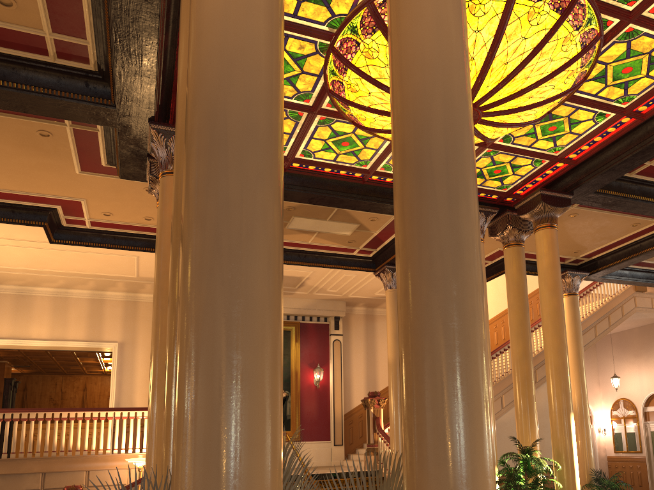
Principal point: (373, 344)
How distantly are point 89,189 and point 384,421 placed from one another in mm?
10776

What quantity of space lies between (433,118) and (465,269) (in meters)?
0.63

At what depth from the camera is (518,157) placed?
8.21 meters

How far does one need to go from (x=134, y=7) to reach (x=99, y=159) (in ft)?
11.6

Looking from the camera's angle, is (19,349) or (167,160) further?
(19,349)

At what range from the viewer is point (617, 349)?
19853 millimetres

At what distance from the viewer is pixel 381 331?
1752 cm

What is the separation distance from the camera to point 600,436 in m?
20.2

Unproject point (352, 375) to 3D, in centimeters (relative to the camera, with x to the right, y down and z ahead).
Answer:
(-53, 96, 1690)

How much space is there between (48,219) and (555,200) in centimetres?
838

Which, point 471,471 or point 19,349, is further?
point 19,349

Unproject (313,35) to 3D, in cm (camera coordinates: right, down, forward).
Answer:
(-62, -308, 553)

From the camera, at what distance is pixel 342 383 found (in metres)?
16.4

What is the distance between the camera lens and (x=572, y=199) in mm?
9039

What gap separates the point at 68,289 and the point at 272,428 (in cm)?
1465

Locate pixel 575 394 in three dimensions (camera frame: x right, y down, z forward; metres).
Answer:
(4.66, 1.15, 12.62)

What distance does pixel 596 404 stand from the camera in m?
20.3

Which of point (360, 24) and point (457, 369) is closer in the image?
point (457, 369)

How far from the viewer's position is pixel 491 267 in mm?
13237

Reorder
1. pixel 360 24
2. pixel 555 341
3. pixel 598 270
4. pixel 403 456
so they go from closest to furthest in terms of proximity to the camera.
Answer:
pixel 403 456, pixel 360 24, pixel 555 341, pixel 598 270

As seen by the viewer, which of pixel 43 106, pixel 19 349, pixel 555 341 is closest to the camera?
pixel 43 106

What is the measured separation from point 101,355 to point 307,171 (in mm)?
9904

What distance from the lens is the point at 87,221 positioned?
9.83 meters
